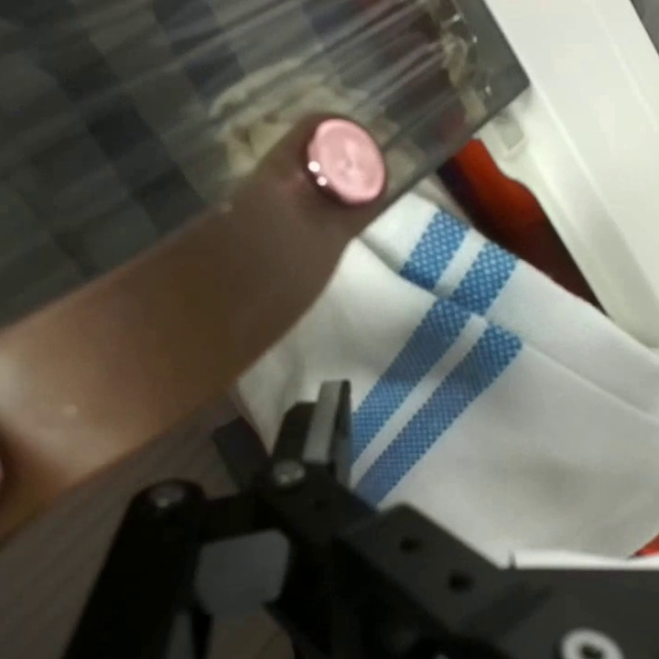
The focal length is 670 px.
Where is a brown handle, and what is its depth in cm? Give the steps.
Location: (89, 378)
Edges: (49, 305), (141, 445)
Apparent span = √((141 - 49)² + (445 - 305)²) = 168 px
Actual span ≈ 1.9 cm
Distance from the camera = focal length · actual span / apparent span = 670 · 1.9 / 168 = 7.6 cm
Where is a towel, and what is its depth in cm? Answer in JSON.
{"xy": [516, 436], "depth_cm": 17.5}
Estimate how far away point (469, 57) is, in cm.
15.0
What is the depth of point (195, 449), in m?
0.383
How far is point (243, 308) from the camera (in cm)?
8.6
